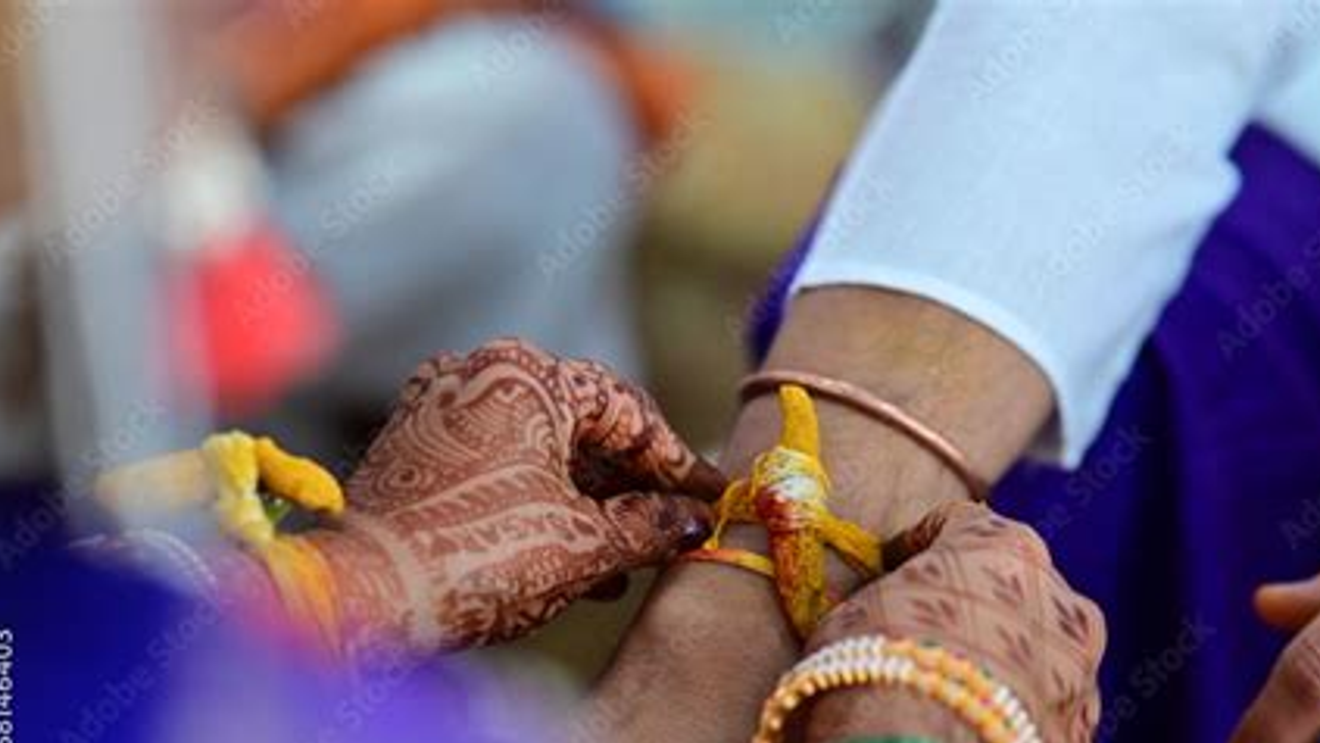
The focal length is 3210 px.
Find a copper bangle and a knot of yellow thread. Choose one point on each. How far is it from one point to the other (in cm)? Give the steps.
Copper bangle: at (875, 413), depth ≈ 82.9 cm
Knot of yellow thread: at (794, 519), depth ≈ 77.9 cm
Difference in the image plane ≈ 3.5 cm
Depth difference = 82.9 - 77.9 = 5.0 cm
Distance = √(difference in the image plane² + depth difference²) = √(3.5² + 5.0²) = 6.1 cm
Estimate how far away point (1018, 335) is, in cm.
84.6
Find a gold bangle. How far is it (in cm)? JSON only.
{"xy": [925, 682], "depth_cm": 69.8}
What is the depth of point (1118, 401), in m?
0.89
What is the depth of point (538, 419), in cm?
76.7
